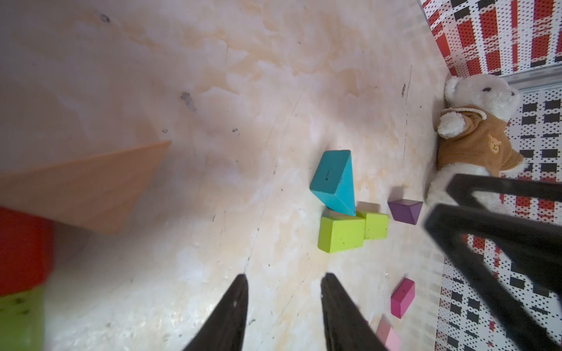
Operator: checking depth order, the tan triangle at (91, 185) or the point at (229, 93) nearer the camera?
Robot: tan triangle at (91, 185)
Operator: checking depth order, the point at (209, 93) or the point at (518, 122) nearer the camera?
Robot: point at (209, 93)
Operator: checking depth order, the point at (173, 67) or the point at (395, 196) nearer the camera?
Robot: point at (173, 67)
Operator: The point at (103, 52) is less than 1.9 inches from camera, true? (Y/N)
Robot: N
